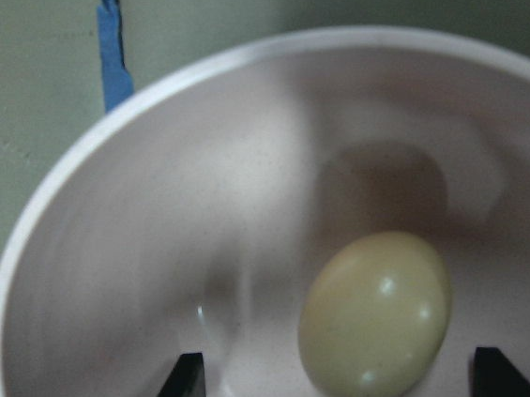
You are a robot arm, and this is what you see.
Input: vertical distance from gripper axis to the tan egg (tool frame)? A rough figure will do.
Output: Just 1 inch up.
